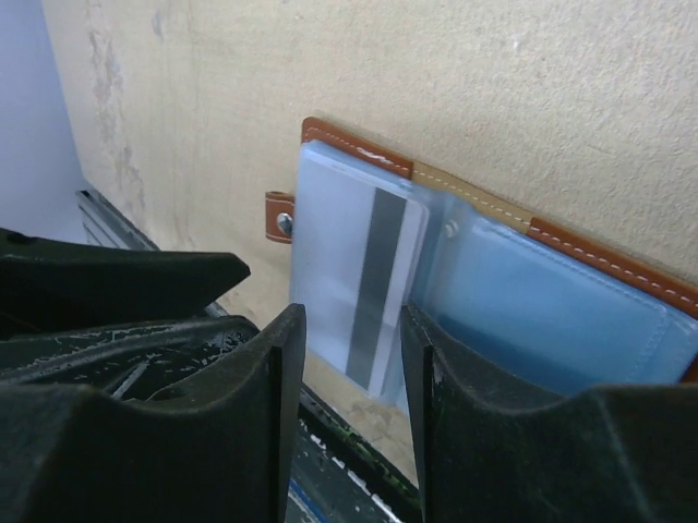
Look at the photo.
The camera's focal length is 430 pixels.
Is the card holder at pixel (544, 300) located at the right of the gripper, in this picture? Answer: Yep.
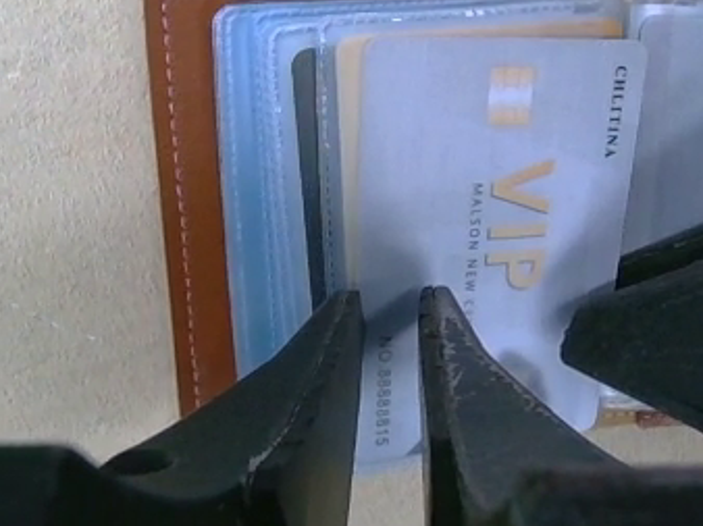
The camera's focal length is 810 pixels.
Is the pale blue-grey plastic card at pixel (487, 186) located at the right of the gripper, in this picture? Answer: Yep.
